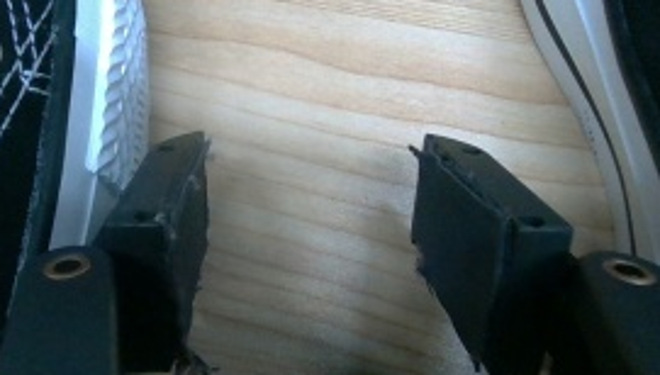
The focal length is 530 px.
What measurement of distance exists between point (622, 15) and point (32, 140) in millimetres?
107

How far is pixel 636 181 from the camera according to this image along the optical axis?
10.3 cm

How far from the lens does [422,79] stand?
13.3cm

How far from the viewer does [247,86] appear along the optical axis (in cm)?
12.6

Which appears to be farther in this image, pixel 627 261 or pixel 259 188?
pixel 259 188

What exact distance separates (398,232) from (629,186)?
0.143ft

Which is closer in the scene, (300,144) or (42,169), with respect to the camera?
(42,169)

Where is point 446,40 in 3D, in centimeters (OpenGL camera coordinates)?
(3.0, 3.8, -14.0)

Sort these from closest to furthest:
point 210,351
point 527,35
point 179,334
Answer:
point 179,334, point 210,351, point 527,35

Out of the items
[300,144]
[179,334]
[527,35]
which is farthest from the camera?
[527,35]

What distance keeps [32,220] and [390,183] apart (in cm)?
7.5

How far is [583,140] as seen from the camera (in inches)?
5.12

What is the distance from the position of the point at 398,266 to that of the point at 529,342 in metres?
0.036

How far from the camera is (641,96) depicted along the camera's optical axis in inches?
3.87

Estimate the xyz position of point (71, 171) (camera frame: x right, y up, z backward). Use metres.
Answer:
(-0.042, 0.002, -0.081)

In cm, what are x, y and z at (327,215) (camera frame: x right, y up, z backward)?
(-0.1, -0.6, -11.3)

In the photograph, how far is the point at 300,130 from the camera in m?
0.122

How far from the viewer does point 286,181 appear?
115 millimetres

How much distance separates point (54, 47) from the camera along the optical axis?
0.081 m

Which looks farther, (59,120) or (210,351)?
(210,351)

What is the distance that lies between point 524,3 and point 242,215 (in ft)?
0.311

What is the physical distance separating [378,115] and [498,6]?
51mm

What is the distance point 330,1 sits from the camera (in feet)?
0.466
